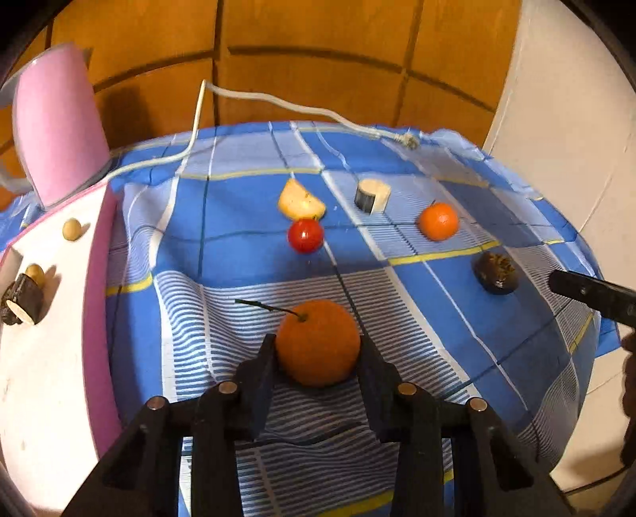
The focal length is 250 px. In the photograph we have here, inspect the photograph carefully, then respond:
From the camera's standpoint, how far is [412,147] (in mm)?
398

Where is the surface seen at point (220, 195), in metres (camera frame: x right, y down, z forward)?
(-0.092, -0.078, 0.212)

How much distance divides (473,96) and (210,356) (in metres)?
0.784

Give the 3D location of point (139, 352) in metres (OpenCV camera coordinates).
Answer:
(-0.099, 0.042, 0.106)

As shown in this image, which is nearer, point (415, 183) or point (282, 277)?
point (282, 277)

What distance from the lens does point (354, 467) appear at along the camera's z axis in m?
0.085

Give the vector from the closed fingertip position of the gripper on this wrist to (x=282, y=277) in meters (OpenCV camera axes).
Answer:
(-0.022, -0.034, 0.029)

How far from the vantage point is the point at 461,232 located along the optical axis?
228mm

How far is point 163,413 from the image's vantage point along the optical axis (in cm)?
5.7

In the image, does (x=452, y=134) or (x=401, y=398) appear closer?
(x=401, y=398)

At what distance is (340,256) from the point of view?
0.594ft

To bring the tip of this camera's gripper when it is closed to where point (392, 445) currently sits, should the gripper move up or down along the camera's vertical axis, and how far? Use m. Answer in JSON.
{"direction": "down", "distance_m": 0.045}

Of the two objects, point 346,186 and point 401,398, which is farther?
point 346,186

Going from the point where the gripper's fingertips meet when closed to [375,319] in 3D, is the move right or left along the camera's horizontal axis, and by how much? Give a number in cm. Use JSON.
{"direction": "right", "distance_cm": 3.6}

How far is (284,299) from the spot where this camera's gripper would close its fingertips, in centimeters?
3.4

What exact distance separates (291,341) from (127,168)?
1.071ft

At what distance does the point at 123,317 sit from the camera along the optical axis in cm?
11.7

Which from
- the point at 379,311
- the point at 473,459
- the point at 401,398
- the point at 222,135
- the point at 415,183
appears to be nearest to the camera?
the point at 473,459

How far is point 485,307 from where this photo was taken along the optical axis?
162 millimetres

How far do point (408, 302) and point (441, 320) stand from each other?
2.7 cm

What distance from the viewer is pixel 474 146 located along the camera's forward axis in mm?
498

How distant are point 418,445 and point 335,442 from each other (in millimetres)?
57

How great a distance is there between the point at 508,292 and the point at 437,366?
0.113 metres

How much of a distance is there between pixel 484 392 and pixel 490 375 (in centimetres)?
1.6

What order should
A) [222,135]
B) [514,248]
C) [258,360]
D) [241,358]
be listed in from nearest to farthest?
[258,360] → [241,358] → [514,248] → [222,135]

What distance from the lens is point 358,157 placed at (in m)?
0.313

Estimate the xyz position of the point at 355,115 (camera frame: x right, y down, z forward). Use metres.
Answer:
(0.083, -0.343, 0.433)
